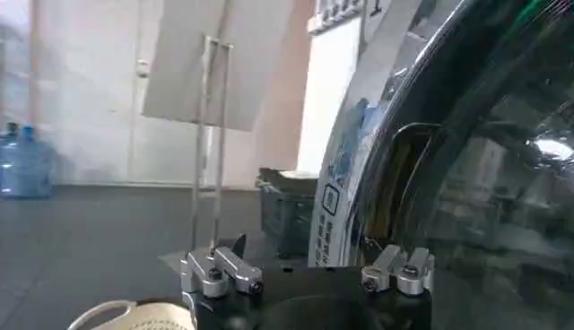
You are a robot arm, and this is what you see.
Compute the norm of the vector from the spot at pixel (255, 287) to the spot at pixel (160, 76).
A: 1.3 meters
B: 0.9 meters
A
What's the depth of the spot at pixel (162, 287) in this frame?
A: 1.2 meters
B: 0.5 meters
C: 0.3 meters
D: 0.8 meters
A
Is the spot at pixel (222, 34) less than 0.7 meters out from the lens?
A: No
B: Yes
A
The spot at pixel (266, 220) is how far from the spot at pixel (162, 287)?
A: 0.7 meters
B: 0.4 meters
A
Need to know the nearer one: the spot at pixel (266, 220) or the spot at pixel (160, 76).
A: the spot at pixel (160, 76)
B: the spot at pixel (266, 220)
A
